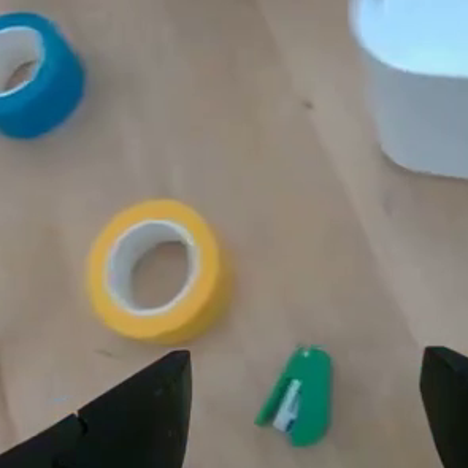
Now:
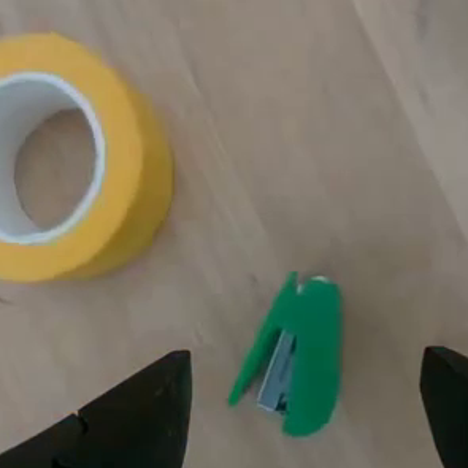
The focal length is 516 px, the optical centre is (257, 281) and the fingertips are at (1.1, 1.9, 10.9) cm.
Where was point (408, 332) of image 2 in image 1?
[374, 389]
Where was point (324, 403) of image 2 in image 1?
[319, 426]
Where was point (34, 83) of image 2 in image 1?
[159, 225]
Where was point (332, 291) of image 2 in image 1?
[326, 357]
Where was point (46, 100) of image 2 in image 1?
[161, 236]
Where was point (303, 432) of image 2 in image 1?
[303, 444]
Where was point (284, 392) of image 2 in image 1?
[292, 419]
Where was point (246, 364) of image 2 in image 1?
[267, 402]
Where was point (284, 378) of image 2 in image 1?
[293, 410]
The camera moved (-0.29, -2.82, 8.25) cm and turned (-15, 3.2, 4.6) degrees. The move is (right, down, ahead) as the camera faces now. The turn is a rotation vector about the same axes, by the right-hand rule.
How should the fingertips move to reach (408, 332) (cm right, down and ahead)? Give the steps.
Same point in image 1: (374, 389)
Lens distortion: small
Corrected for the turn = (374, 389) rotated by (15, -3.2, -4.6) degrees = (345, 244)
Parallax in y = 244 − 332 = -88 px
Pixels from centre = 244 − 281 = -37 px
Depth = (focal length × move down − pixels from centre × move ahead) ÷ parallax = (516 × (-2.82) − (-37) × 8.25) ÷ (-88) = (-1455.12 − (-305.25)) ÷ (-88) = -1149.87 ÷ (-88) = 13.1 cm
Right of the camera = (x − centre x) × depth ÷ focal length = (408 − 257) × 13.1 ÷ 516 = 3.8 cm
Down from the camera = (y − centre y) × depth ÷ focal length = (332 − 281) × 13.1 ÷ 516 = 1.3 cm
Offset = (right, down, depth) − fingertips = (3.8, 1.3, 13.1) − (1.1, 1.9, 10.9) = (2.7, -0.6, 2.2) cm
If I closed now, would that point be between the fingertips? no
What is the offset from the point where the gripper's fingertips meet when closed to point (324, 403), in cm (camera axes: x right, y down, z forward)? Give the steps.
Same point in image 1: (319, 426)
Lens distortion: small
Corrected for the turn = (319, 426) rotated by (15, -3.2, -4.6) degrees = (294, 283)
Parallax in y = 283 − 403 = -120 px
Pixels from centre = 283 − 281 = 2 px
Depth = (focal length × move down − pixels from centre × move ahead) ÷ parallax = (516 × (-2.82) − 2 × 8.25) ÷ (-120) = (-1455.12 − 16.5) ÷ (-120) = -1471.62 ÷ (-120) = 12.3 cm
Right of the camera = (x − centre x) × depth ÷ focal length = (324 − 257) × 12.3 ÷ 516 = 1.6 cm
Down from the camera = (y − centre y) × depth ÷ focal length = (403 − 281) × 12.3 ÷ 516 = 2.9 cm
Offset = (right, down, depth) − fingertips = (1.6, 2.9, 12.3) − (1.1, 1.9, 10.9) = (0.5, 1.0, 1.4) cm
If I closed now, would that point be between the fingertips? maybe
